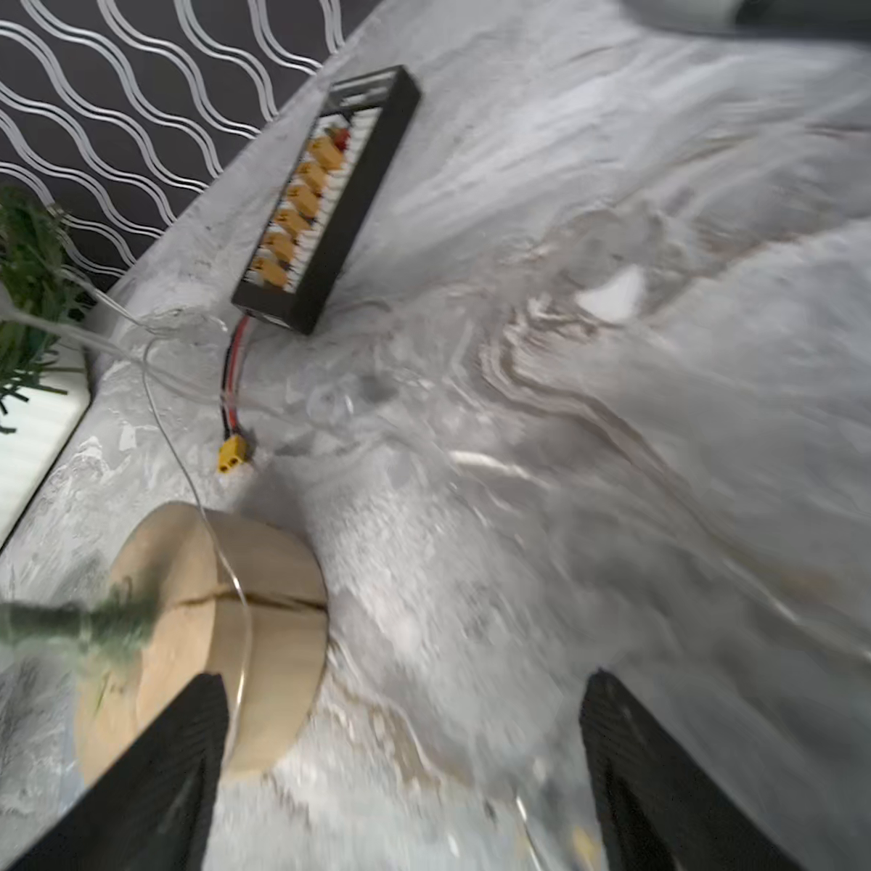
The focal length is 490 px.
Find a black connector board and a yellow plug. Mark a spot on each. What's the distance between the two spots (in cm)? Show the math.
Black connector board: pixel (367, 110), depth ~ 26.9 cm
Yellow plug: pixel (236, 448), depth ~ 25.7 cm
Difference across the image ~ 18.7 cm
Depth difference = 26.9 - 25.7 = 1.2 cm
Straight-line distance = sqrt(difference across the image**2 + depth difference**2) = sqrt(18.7**2 + 1.2**2) = 18.7 cm
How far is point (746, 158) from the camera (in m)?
0.147
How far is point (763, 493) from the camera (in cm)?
11.8
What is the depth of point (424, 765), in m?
0.147
